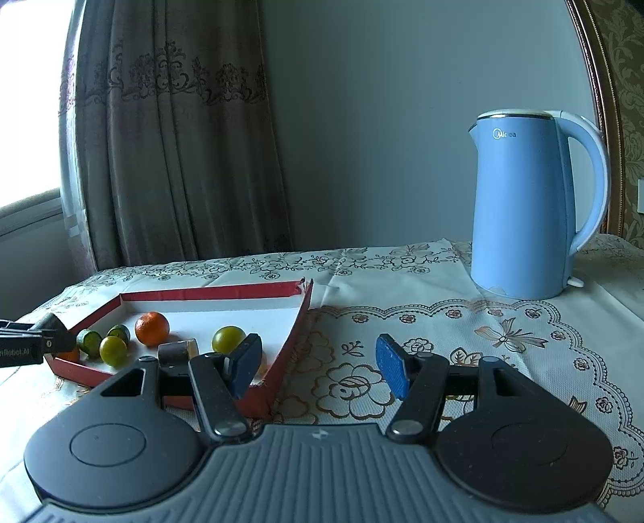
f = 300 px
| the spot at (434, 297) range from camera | 14 inches |
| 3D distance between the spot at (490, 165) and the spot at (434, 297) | 7 inches |
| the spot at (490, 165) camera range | 12 inches |
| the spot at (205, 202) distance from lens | 39 inches |
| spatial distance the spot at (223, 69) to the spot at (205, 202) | 23 inches |
